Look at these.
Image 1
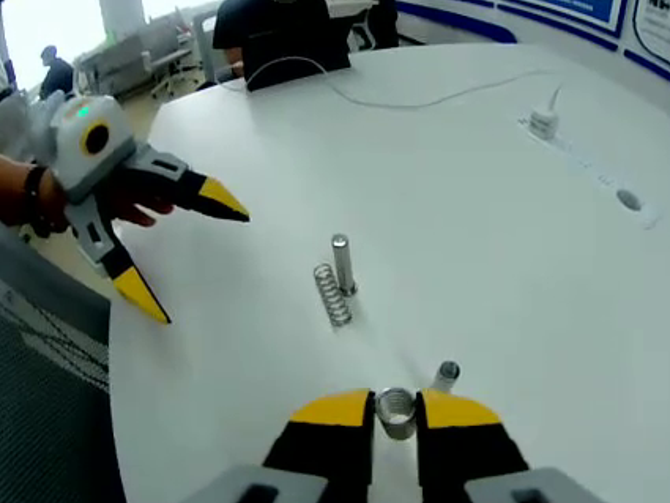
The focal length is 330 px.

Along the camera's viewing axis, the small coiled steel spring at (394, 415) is 12.0 centimetres out.
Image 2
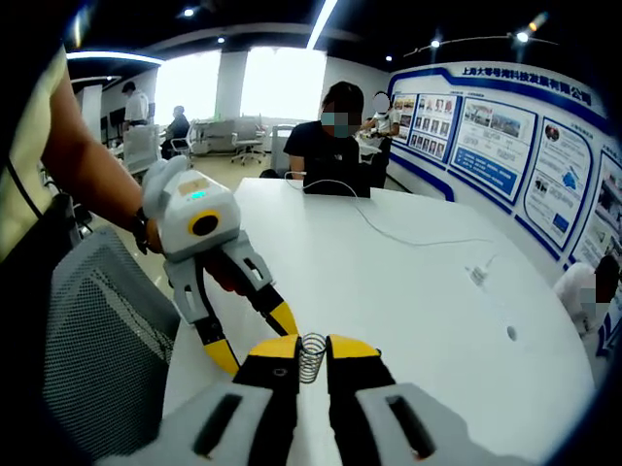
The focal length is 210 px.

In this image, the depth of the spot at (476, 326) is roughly 26.4 centimetres.
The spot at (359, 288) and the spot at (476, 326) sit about 24.8 centimetres from each other.
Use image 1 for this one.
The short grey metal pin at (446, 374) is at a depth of 15.2 centimetres.
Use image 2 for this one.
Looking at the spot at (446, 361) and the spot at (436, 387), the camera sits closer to the spot at (436, 387).
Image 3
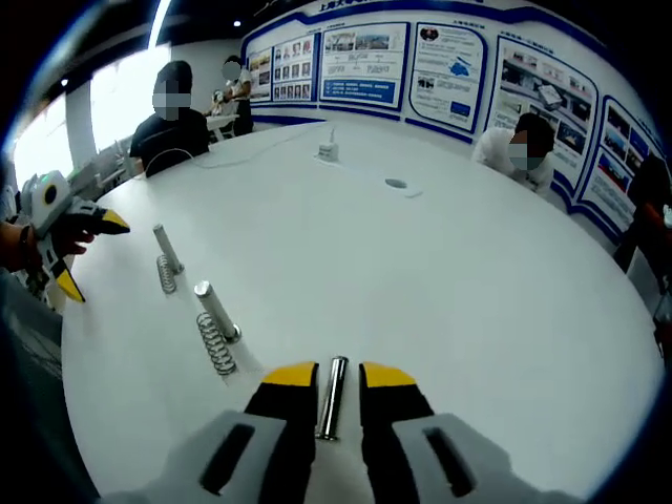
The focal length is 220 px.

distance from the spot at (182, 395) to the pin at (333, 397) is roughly 11.1 centimetres
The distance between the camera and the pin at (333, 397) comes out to 11.9 centimetres.
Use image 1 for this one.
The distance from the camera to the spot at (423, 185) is 34.1 centimetres.
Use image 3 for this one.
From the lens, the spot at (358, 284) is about 19.8 centimetres away.
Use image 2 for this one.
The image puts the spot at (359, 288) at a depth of 32.5 centimetres.
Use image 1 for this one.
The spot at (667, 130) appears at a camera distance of 42.0 centimetres.
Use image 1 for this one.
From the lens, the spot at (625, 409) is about 15.2 centimetres away.
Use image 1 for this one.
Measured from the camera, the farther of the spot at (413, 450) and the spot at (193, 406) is the spot at (193, 406).
